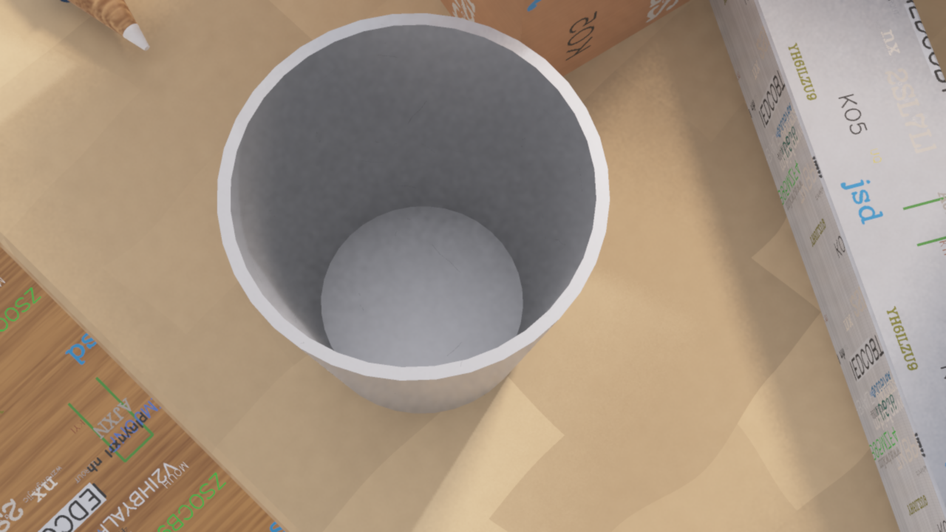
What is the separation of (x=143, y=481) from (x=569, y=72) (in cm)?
92.9

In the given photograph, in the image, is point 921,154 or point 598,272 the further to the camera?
point 598,272

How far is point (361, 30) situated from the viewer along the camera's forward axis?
1.221ft

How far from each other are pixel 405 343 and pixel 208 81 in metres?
0.100

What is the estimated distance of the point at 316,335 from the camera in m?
0.415

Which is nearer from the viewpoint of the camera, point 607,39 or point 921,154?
point 921,154

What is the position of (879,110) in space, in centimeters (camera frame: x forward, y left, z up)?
(42.2, -10.8, 4.1)

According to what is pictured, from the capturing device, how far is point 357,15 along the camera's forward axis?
1.555 feet

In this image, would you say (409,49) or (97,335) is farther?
(97,335)

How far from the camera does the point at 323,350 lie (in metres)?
0.348

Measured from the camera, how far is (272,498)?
429 millimetres

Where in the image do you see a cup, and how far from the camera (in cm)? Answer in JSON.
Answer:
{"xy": [414, 205], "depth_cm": 45.0}

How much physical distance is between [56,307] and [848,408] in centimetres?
103.0

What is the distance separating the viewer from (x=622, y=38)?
46.9 cm

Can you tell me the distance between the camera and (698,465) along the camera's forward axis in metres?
0.433

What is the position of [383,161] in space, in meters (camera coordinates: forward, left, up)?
(0.426, 0.024, 0.028)

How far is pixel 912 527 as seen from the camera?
0.416 m

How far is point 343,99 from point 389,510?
0.371 feet
